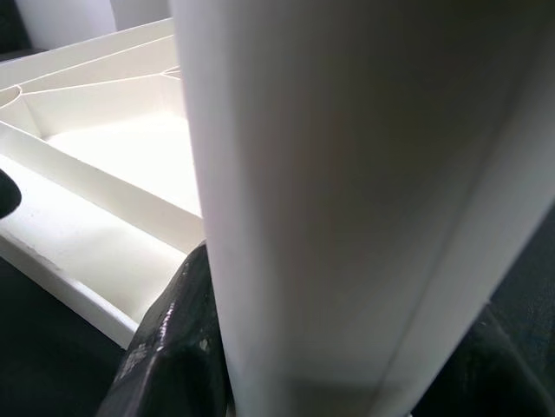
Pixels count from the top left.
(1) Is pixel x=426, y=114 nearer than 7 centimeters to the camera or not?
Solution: yes
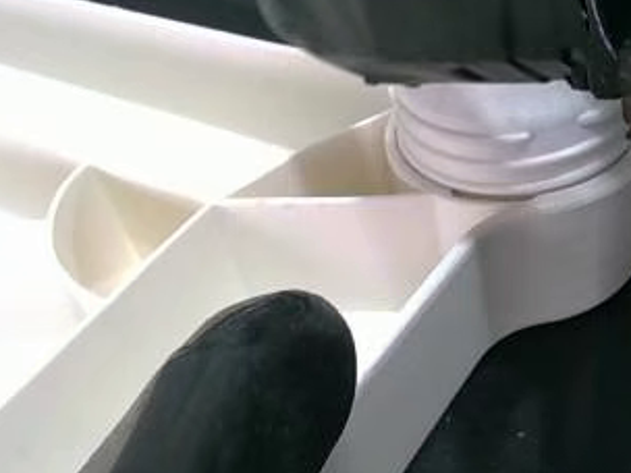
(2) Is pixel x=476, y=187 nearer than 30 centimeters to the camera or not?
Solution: yes
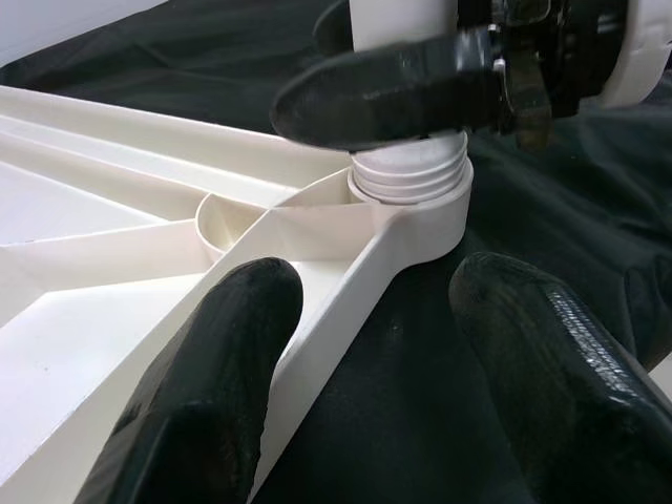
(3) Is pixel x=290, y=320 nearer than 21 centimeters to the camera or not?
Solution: yes
